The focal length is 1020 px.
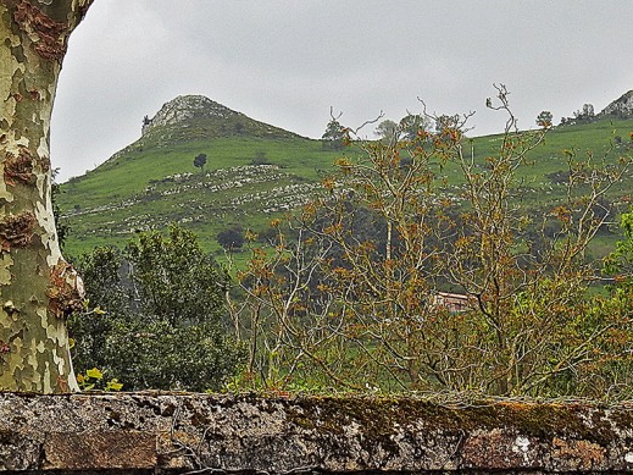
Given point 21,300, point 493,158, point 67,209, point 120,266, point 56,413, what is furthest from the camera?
point 67,209

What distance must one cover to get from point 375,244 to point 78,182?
180ft

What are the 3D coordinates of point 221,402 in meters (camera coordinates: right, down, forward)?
(-0.37, 0.65, 4.12)

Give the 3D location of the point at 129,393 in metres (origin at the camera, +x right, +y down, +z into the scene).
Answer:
(-0.73, 0.61, 4.13)

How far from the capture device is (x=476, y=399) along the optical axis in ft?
14.6

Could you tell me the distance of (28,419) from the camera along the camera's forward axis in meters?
3.88

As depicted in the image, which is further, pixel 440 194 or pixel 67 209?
pixel 67 209

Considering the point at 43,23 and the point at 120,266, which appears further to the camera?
the point at 120,266

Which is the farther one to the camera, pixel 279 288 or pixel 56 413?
pixel 279 288

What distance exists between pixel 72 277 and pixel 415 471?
2561 mm

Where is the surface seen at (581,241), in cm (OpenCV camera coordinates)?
(268, 4, 1027)

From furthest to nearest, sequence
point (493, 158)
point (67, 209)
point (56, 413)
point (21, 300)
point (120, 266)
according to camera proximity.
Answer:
point (67, 209) → point (120, 266) → point (493, 158) → point (21, 300) → point (56, 413)

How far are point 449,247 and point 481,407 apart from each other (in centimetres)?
651

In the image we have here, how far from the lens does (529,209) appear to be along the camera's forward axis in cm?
1244

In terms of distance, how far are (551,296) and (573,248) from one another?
703 millimetres

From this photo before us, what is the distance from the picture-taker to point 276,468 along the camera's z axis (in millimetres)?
4095

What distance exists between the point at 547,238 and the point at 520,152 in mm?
1392

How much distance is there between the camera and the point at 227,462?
405cm

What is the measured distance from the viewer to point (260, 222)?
50687mm

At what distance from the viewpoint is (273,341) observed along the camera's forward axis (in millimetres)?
11690

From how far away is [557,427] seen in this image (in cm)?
446

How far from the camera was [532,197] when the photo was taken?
16.8 meters

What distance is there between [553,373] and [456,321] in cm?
113
